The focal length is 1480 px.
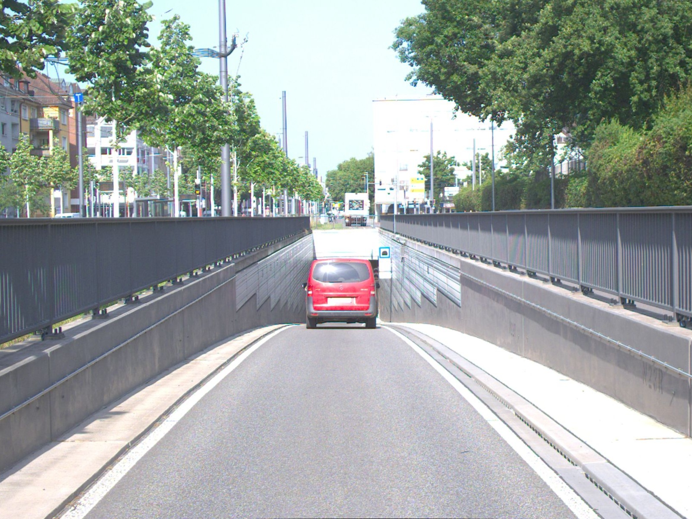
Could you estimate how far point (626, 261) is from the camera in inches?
604

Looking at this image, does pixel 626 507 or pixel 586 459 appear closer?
pixel 626 507

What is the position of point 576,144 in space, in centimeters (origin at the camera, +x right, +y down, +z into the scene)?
(965, -478, 6178)

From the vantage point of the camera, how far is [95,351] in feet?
42.5

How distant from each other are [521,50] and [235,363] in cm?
4686

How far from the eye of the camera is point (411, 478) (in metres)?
9.59

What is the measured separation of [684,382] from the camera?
38.7 feet

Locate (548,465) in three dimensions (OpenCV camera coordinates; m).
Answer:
(1.41, 1.42, 10.29)

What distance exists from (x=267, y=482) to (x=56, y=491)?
4.51 ft

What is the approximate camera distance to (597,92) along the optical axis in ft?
203

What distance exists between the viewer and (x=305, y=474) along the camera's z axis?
985 centimetres

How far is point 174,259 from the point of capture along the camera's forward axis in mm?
20504

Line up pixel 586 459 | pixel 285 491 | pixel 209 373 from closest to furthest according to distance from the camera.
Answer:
pixel 285 491
pixel 586 459
pixel 209 373

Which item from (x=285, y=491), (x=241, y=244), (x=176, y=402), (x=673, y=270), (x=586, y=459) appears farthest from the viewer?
(x=241, y=244)

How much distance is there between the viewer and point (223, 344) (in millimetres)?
24770

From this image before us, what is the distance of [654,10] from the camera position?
187ft

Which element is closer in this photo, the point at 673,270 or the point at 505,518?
the point at 505,518

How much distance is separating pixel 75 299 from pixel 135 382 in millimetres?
2074

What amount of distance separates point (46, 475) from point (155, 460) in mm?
1229

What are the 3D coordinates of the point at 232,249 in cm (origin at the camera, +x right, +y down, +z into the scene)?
(-235, -20, 3070)

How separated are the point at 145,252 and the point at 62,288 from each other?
199 inches

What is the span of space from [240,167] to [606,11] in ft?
54.0

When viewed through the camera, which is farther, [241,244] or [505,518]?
[241,244]
